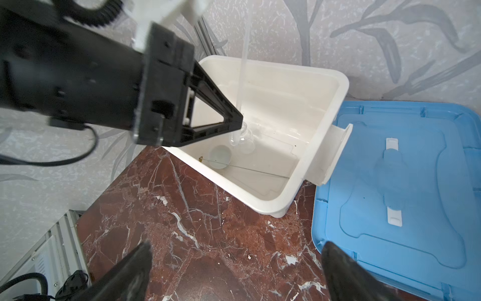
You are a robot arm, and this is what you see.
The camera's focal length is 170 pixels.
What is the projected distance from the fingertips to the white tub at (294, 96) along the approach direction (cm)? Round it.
29 cm
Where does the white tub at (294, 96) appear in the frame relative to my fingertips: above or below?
above
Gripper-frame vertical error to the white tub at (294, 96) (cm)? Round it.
3 cm up
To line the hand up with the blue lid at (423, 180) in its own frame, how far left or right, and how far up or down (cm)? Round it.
34 cm right, 9 cm down
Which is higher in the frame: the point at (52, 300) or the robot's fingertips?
the robot's fingertips
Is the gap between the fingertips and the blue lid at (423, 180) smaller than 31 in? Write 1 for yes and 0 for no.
1
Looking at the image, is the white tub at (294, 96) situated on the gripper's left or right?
right
